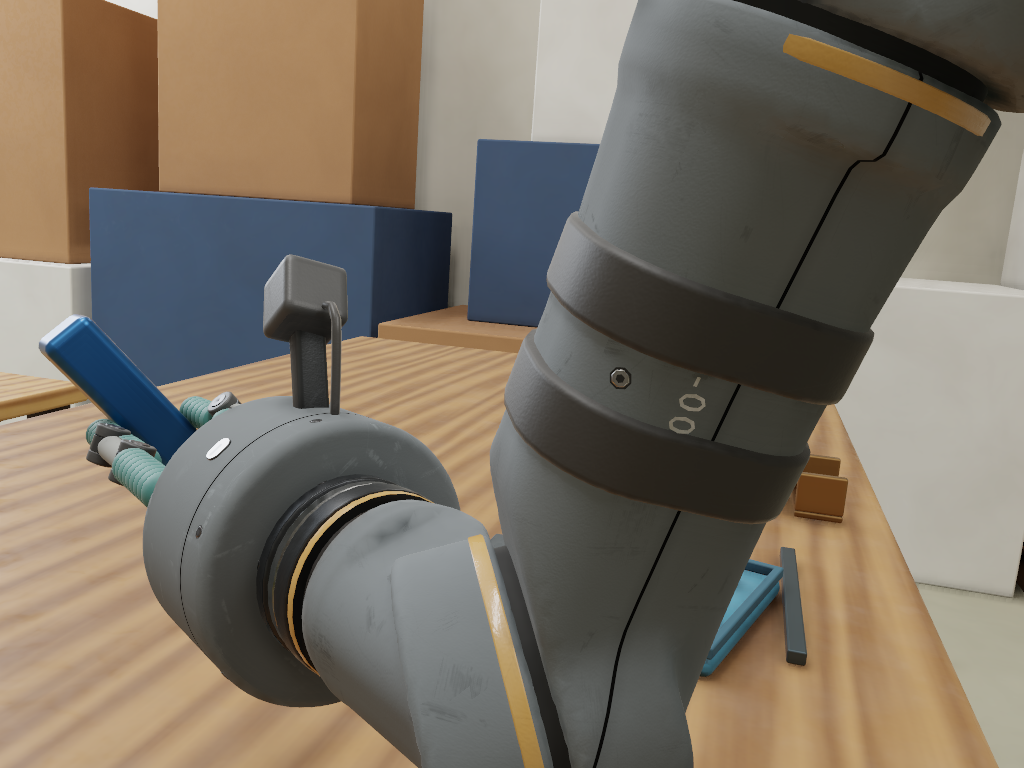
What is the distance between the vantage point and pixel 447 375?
181.6 cm

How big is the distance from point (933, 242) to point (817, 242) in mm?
4160

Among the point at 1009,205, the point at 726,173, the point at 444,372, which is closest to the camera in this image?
the point at 726,173

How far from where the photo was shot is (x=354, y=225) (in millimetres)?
3401

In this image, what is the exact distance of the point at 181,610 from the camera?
277mm

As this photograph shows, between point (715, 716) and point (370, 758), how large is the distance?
0.24 m

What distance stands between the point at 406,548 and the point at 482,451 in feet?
3.28

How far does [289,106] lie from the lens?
3.61 metres

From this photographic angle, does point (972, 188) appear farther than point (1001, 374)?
Yes

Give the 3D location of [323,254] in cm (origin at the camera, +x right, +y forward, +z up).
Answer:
(-75.7, 345.7, 52.0)

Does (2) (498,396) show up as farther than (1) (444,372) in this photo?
No

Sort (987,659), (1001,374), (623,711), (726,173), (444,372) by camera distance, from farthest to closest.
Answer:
1. (1001,374)
2. (987,659)
3. (444,372)
4. (623,711)
5. (726,173)

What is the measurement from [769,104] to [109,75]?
455.7 cm

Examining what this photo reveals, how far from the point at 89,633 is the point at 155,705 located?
124mm

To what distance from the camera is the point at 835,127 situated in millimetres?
136

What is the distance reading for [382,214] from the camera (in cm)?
343.4

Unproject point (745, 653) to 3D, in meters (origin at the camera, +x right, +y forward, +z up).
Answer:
(0.188, 0.692, -0.217)

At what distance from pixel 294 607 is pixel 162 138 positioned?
4.01 metres

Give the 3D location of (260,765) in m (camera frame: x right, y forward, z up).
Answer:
(-0.150, 0.513, -0.228)

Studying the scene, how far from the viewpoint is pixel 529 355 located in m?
0.18

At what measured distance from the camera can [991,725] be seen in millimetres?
2193

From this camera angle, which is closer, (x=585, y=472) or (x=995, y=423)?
(x=585, y=472)

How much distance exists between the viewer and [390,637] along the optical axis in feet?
0.69
